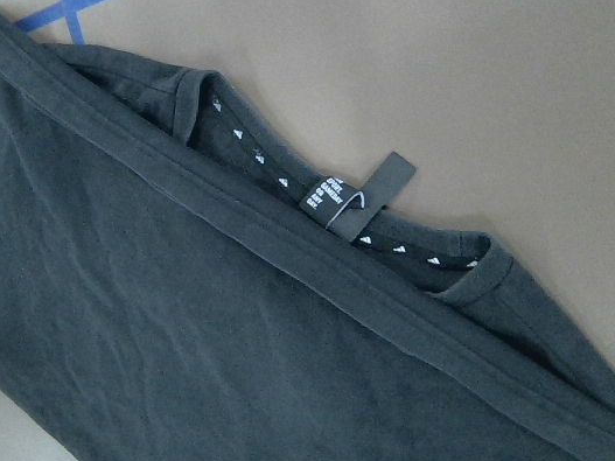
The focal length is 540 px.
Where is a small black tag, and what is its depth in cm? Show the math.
Location: (330, 195)
Endpoints: (315, 220), (349, 185)
Size in pixels = sqrt((349 - 315)^2 + (220 - 185)^2) = 49 px
Actual size ≈ 2.9 cm
Distance = focal length * actual size / size in pixels = 540 * 2.9 / 49 = 32.0 cm
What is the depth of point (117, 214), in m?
0.379
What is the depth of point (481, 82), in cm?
26.5
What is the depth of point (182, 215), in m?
0.357
